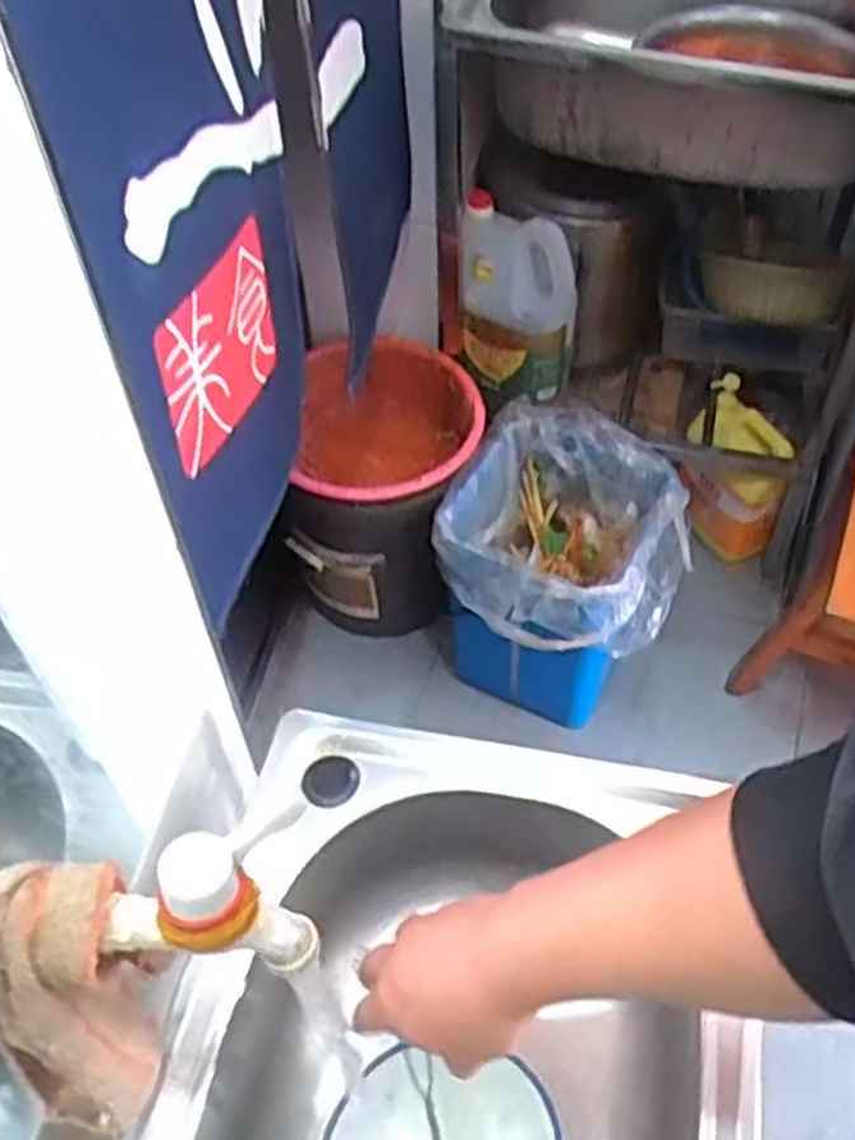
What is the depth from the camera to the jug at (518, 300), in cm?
143.6
